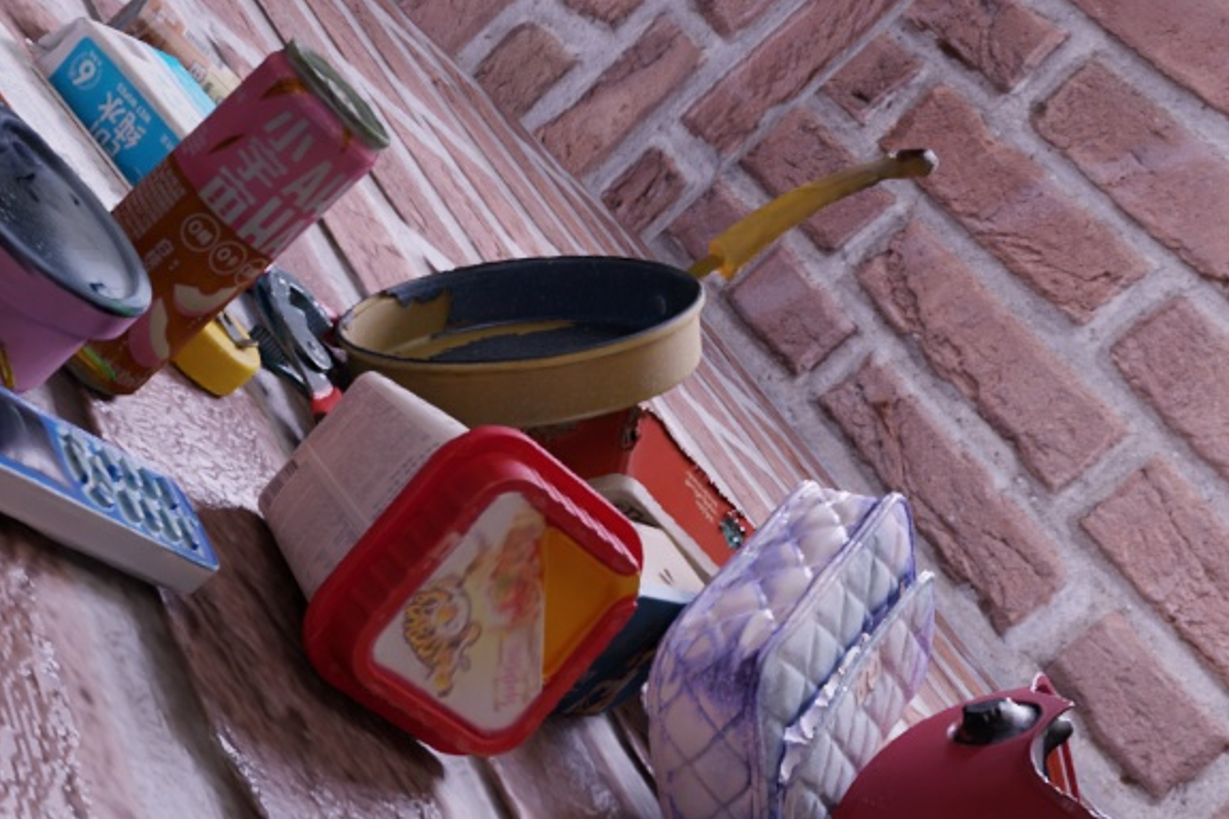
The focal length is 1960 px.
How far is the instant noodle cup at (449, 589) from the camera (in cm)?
76.5
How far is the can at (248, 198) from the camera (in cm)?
74.8
